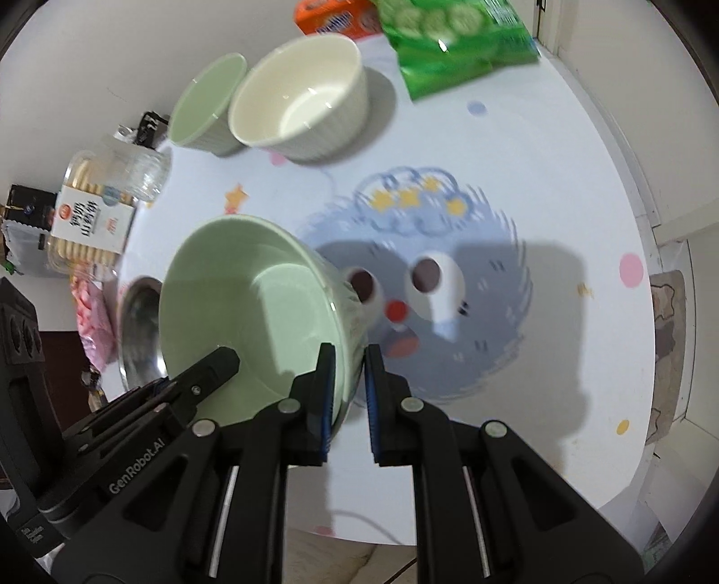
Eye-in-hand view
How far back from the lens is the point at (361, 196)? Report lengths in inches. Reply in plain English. Relative to the camera, the point at (361, 196) sits at a depth of 7.6 in.
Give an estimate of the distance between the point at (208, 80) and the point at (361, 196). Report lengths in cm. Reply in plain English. The direct distance between the point at (208, 80) and the point at (361, 196) works out to 23.9 cm.
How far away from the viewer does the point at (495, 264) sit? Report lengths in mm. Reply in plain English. From the viewpoint of this photo, the point at (495, 264) is 155 mm away.
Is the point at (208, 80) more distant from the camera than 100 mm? yes
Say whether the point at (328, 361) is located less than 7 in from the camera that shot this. yes
